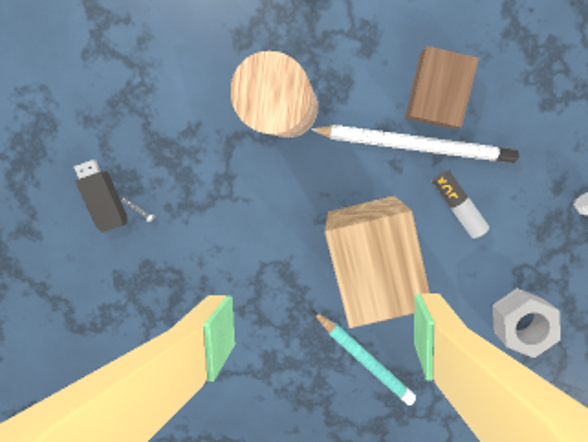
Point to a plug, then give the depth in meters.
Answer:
[99, 197], 0.265 meters

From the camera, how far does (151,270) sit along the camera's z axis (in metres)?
0.280

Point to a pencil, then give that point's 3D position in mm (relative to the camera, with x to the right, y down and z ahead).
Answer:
[418, 143], at (85, -52, 228)

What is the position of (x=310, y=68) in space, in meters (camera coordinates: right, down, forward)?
(0.013, -0.103, 0.236)

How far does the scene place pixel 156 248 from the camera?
0.276 m

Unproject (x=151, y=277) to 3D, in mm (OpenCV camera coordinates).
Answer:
(-101, 40, 281)

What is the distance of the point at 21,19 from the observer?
0.838 feet

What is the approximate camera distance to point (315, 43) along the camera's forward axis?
0.763 feet

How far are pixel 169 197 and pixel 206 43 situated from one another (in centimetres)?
10.8

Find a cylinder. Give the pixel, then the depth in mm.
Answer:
(273, 94), 182 mm

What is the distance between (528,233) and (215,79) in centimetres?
24.6

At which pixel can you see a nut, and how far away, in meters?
[535,331], 0.243 meters

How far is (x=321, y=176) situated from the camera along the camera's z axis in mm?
250

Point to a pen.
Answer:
(367, 360)

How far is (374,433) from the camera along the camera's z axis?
286 mm

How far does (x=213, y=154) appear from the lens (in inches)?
10.12

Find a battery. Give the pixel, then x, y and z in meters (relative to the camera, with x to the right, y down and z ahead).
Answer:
[460,204], at (0.114, -0.011, 0.227)

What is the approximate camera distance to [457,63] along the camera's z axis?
206 mm
